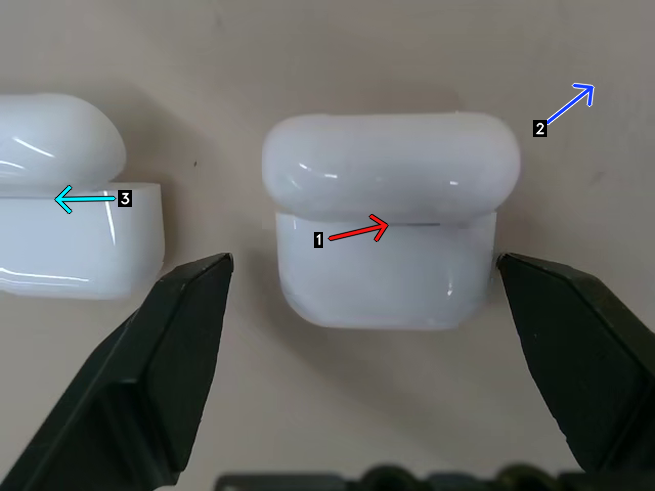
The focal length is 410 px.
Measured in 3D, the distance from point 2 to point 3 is 12.4 cm.
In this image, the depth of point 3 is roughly 9.1 cm.
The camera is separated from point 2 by 9.1 cm.
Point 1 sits 8.5 cm from the camera.
